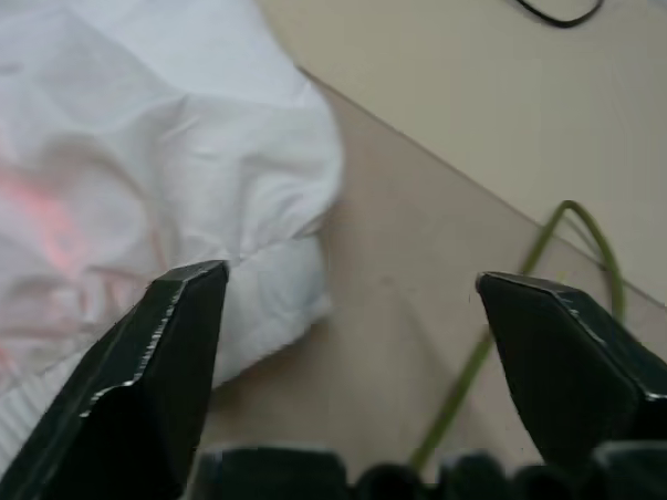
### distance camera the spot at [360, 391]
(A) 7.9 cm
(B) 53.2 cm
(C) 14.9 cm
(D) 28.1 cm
(C) 14.9 cm

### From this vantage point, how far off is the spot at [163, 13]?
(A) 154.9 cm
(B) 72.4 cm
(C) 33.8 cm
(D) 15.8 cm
(D) 15.8 cm

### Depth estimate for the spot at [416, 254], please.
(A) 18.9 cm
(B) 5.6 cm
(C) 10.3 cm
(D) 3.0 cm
(A) 18.9 cm

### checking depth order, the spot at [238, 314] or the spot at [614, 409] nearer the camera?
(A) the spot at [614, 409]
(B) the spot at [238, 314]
(A) the spot at [614, 409]

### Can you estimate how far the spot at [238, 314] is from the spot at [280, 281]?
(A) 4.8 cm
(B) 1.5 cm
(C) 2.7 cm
(B) 1.5 cm

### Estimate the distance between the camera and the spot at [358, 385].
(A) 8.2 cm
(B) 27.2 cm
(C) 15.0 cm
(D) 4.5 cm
(C) 15.0 cm

